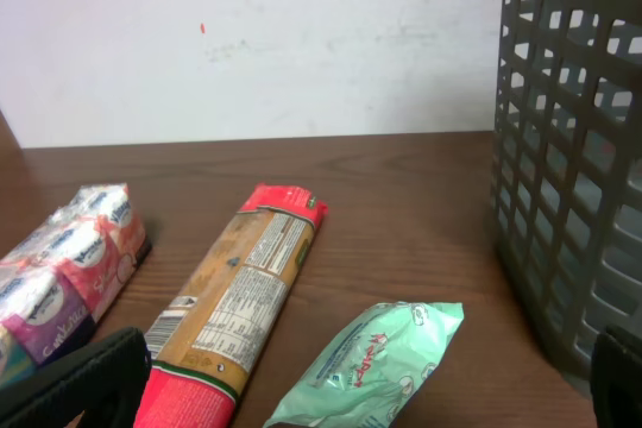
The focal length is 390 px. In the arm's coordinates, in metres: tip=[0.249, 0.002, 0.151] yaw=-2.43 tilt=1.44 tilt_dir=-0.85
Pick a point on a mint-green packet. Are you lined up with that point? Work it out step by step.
Mint-green packet: pixel (373, 366)
Where the gripper would land if lowered straight down: below the image
Gap right in the image: about 0.018 m
Gap up in the image: about 0.076 m
Image right, in the arm's axes = (cos(yaw), sin(yaw)) = (cos(-2.43), sin(-2.43)) = (-0.757, -0.653)
Image up, in the arm's axes = (-sin(yaw), cos(yaw)) = (0.653, -0.757)
Move = gap right * image right + gap up * image up = 0.018 * (-0.757, -0.653) + 0.076 * (0.653, -0.757) = (0.036, -0.069) m
New position = tip + move = (0.249, 0.002) + (0.036, -0.069) = (0.285, -0.067) m
Length of the move = sqrt(0.036^2 + (-0.069)^2) = 0.078 m
Lined up (within 0.02 m)? 0.078 >= 0.02, so no
